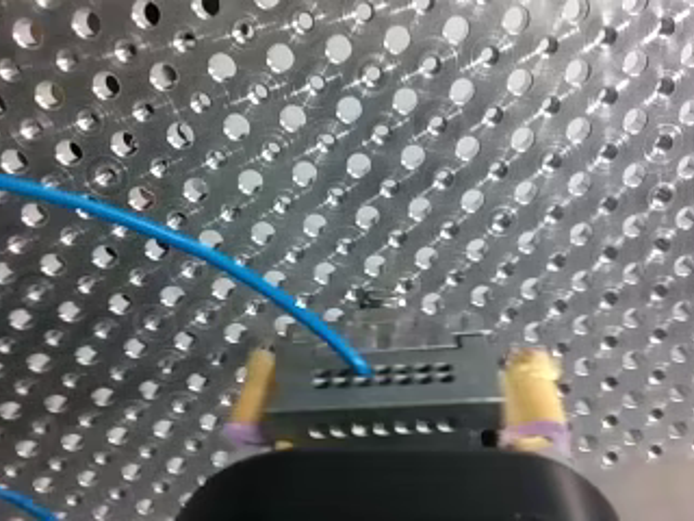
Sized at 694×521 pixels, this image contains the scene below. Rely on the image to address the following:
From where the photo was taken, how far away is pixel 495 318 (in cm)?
25.3

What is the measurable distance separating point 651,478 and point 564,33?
0.198 m

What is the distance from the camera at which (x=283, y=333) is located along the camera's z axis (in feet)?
0.844

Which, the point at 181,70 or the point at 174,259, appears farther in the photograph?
the point at 174,259

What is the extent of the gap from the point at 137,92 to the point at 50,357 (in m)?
0.112

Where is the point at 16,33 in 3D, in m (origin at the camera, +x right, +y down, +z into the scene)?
(-0.106, -0.073, 0.220)

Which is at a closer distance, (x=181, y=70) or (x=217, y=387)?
(x=181, y=70)

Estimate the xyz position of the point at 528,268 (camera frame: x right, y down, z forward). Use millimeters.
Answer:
(69, 3, 245)

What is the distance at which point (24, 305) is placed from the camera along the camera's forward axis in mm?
256

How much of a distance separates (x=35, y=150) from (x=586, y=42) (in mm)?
191

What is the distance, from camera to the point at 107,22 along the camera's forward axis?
21.8 cm

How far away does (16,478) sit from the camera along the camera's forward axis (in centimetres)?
28.7

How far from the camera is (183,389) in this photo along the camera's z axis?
0.268 m

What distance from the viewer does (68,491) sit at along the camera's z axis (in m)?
0.288

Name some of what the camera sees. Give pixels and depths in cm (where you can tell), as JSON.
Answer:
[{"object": "blue cable", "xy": [146, 229]}, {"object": "black connector", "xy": [382, 396]}, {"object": "perforated table", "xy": [577, 163], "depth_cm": 23.1}]

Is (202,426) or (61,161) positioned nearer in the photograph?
(61,161)

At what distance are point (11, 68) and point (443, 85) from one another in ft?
0.468

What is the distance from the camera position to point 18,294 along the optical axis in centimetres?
25.5
